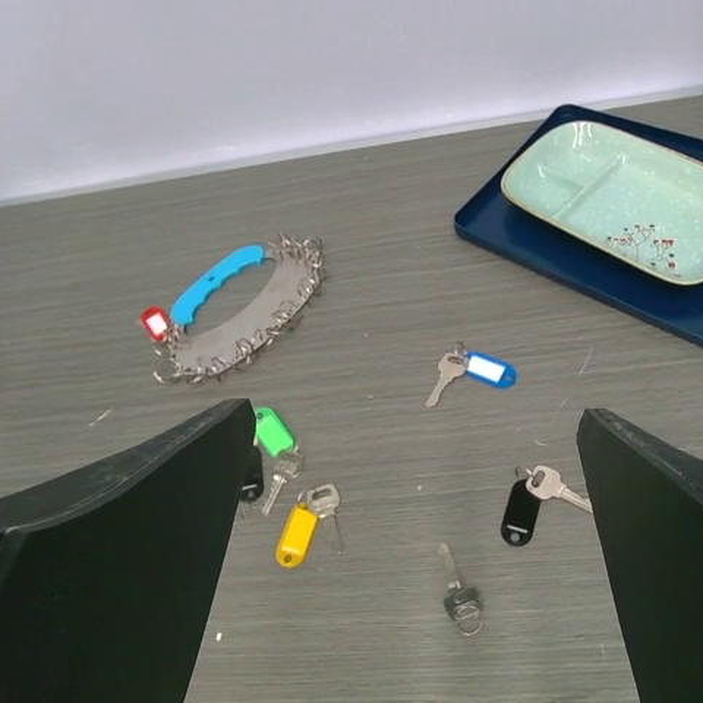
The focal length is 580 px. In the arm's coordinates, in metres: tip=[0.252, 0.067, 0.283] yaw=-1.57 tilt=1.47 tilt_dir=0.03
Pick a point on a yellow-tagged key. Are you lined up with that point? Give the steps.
Yellow-tagged key: at (300, 523)
Spot straight below the gripper: (504, 609)
Error right in the picture ≈ -0.146 m
Error up in the picture ≈ 0.062 m
Picture right, in the arm's axes = (cos(yaw), sin(yaw)) = (cos(-1.57), sin(-1.57)) = (0.001, -1.000)
Picture up, in the arm's axes = (-sin(yaw), cos(yaw)) = (1.000, 0.001)
Move = error right × picture right + error up × picture up = -0.146 × (0.001, -1.000) + 0.062 × (1.000, 0.001) = (0.062, 0.146) m
New position = tip + move = (0.252, 0.067) + (0.062, 0.146) = (0.314, 0.213) m
Length of the move = √(0.062² + 0.146²) = 0.159 m
Lined up (within 0.02 m)? 0.159 ≥ 0.02, so no
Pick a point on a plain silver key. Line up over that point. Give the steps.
Plain silver key: at (451, 366)
Spot straight below the gripper: (504, 609)
Error right in the picture ≈ -0.030 m
Error up in the picture ≈ 0.187 m
Picture right, in the arm's axes = (cos(yaw), sin(yaw)) = (cos(-1.57), sin(-1.57)) = (0.001, -1.000)
Picture up, in the arm's axes = (-sin(yaw), cos(yaw)) = (1.000, 0.001)
Move = error right × picture right + error up × picture up = -0.030 × (0.001, -1.000) + 0.187 × (1.000, 0.001) = (0.187, 0.030) m
New position = tip + move = (0.252, 0.067) + (0.187, 0.030) = (0.439, 0.097) m
Length of the move = √(0.187² + 0.030²) = 0.189 m
Lined up to begin with (within 0.02 m)? 0.189 ≥ 0.02, so no
